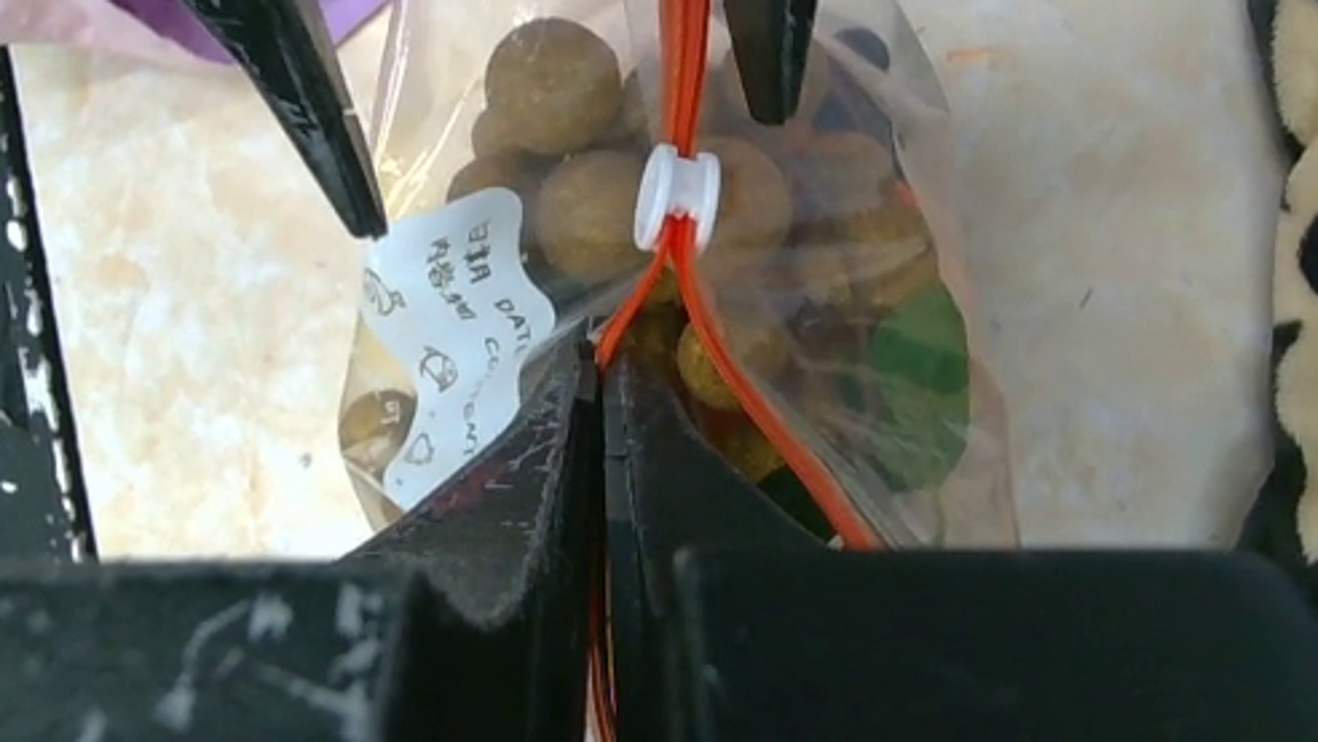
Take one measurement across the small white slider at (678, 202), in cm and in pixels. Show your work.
Real size ≈ 1.1 cm
Edges: (637, 195), (716, 210)
Apparent size = sqrt((716 - 637)^2 + (210 - 195)^2) = 80 px
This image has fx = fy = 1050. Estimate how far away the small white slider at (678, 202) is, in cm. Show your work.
Depth = focal length * real size / apparent size = 1050 * 1.1 / 80 = 14.4 cm
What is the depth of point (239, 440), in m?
0.38
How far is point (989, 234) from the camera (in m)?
0.35
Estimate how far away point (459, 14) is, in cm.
39.4
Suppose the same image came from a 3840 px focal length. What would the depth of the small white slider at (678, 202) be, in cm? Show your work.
Depth = focal length * real size / apparent size = 3840 * 1.1 / 80 = 52.8 cm
